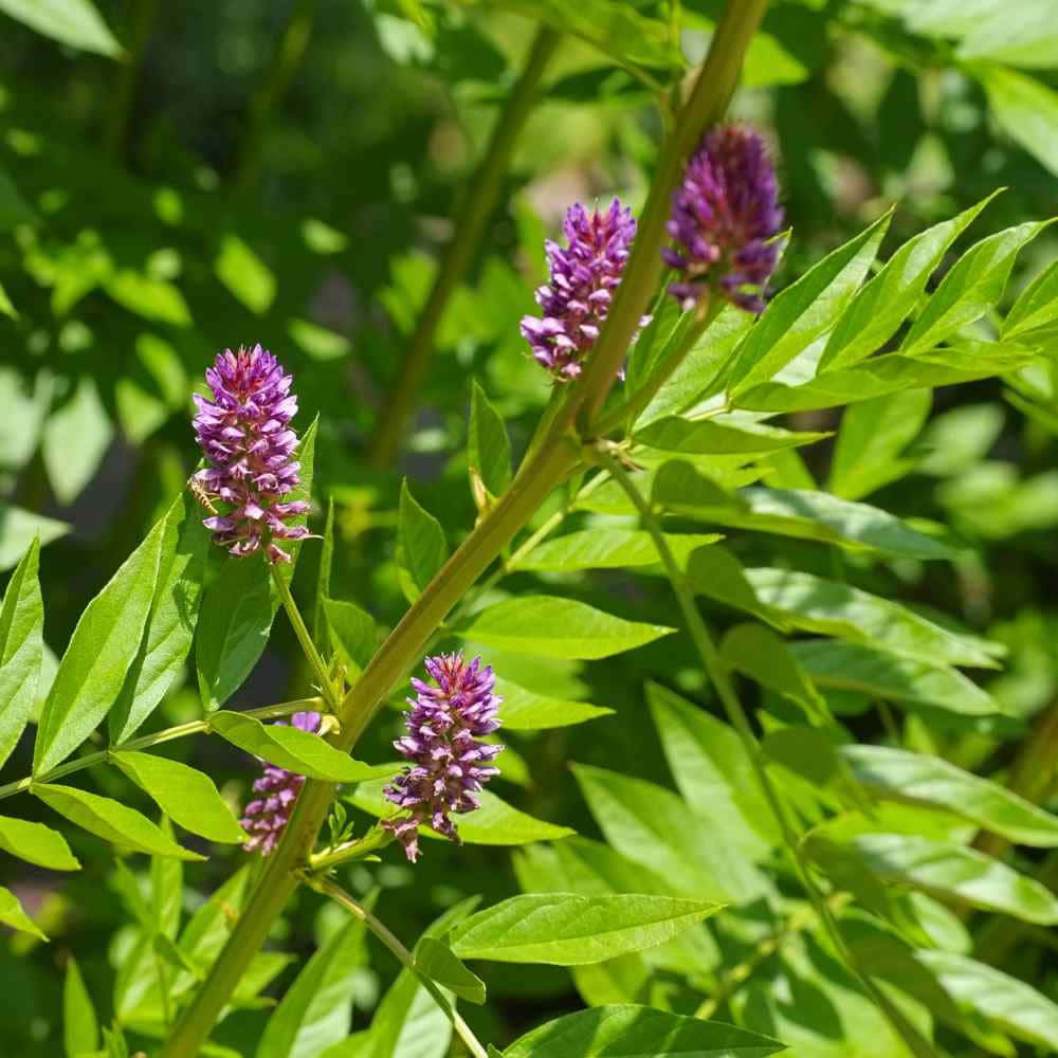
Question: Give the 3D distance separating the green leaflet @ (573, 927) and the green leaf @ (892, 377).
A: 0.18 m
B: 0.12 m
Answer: B

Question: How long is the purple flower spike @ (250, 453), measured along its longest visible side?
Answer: 0.04 m

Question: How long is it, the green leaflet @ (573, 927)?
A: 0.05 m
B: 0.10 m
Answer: A

